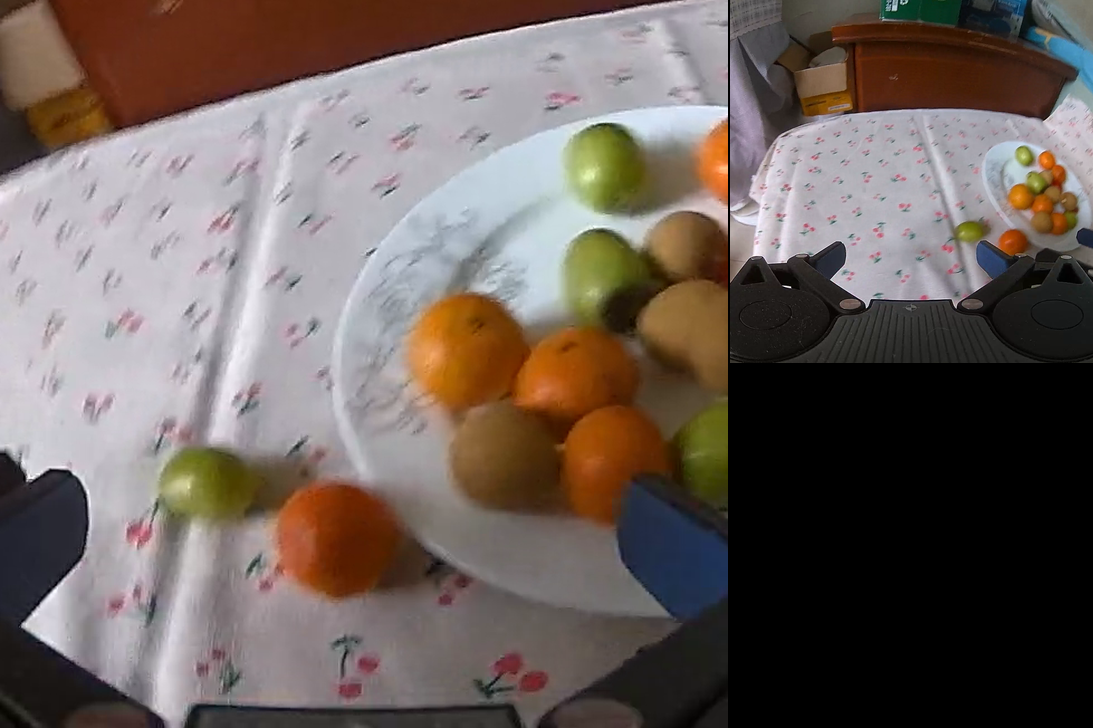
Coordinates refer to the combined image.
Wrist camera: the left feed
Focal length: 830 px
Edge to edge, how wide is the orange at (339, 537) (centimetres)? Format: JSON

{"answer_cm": 3.2}

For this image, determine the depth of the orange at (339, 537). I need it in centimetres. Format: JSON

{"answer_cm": 20.6}

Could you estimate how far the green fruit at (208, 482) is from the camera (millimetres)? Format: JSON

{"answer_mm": 238}

